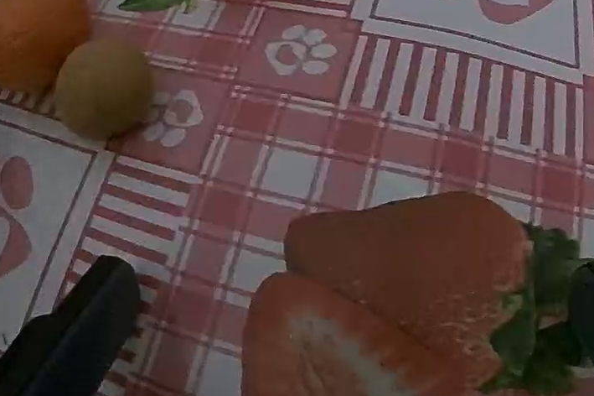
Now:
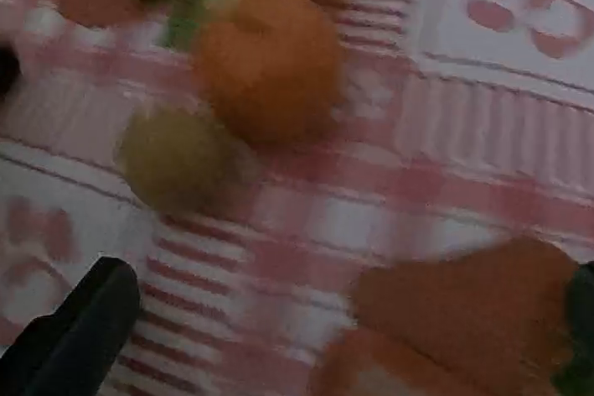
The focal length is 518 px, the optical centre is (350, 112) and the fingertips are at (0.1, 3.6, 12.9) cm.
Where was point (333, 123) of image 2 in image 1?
[277, 77]
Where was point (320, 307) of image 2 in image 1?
[255, 251]
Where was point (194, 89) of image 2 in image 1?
[149, 46]
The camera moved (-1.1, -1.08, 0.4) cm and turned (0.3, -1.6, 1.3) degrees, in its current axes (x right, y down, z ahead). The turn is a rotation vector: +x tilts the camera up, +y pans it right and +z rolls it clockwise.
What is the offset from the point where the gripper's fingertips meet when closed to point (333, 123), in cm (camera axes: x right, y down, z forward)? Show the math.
In image 1: (277, 77)
Lens distortion: small
Without the rotation = (277, 77) rotated by (-0.3, 1.6, -1.3) degrees = (291, 81)
Disparity in x = 291 − 333 = -42 px
Pixels from centre = 291 − 350 = -59 px
Depth = (focal length × move right − pixels from centre × move ahead) ÷ disparity = (518 × (-1.1) − (-59) × 0.4) ÷ (-42) = (-569.8 − (-23.6)) ÷ (-42) = -546.2 ÷ (-42) = 13.0 cm
Right of the camera = (x − centre x) × depth ÷ focal length = (333 − 350) × 13.0 ÷ 518 = -0.4 cm
Down from the camera = (y − centre y) × depth ÷ focal length = (123 − 112) × 13.0 ÷ 518 = 0.3 cm
Offset = (right, down, depth) − fingertips = (-0.4, 0.3, 13.0) − (0.1, 3.6, 12.9) = (-0.5, -3.3, 0.1) cm
Would closing now pinch that exact spot? no
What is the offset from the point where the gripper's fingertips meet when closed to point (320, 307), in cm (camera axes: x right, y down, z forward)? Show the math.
In image 1: (255, 251)
Lens distortion: too large to triangulate
Estimated depth ≈ 11.2 cm
Right of the camera ≈ -0.7 cm
Down from the camera ≈ 4.4 cm
Offset = (right, down, depth) − fingertips = (-0.7, 4.4, 11.2) − (0.1, 3.6, 12.9) = (-0.8, 0.8, -1.7) cm
Would closing now pinch that exact spot? yes
